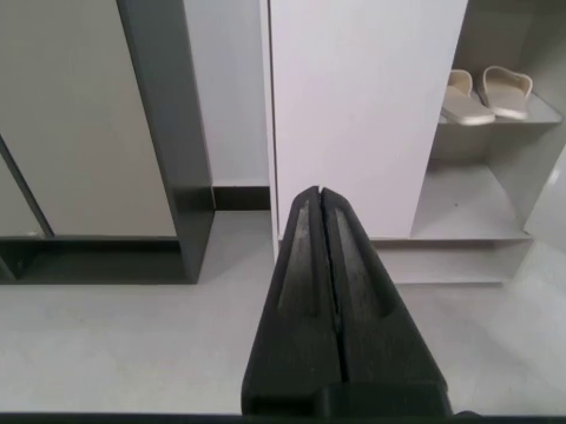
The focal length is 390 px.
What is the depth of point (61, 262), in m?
0.794
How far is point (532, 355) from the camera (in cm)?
68.3
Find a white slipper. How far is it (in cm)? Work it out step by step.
Location: (506, 86)
Endpoints: (478, 86), (526, 98)
Apparent span = √((526 − 478)² + (98 − 86)²) = 49 px
True span ≈ 7.7 cm
Distance from the camera = focal length × true span / apparent span = 390 × 7.7 / 49 = 61.3 cm
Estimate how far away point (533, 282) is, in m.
0.786
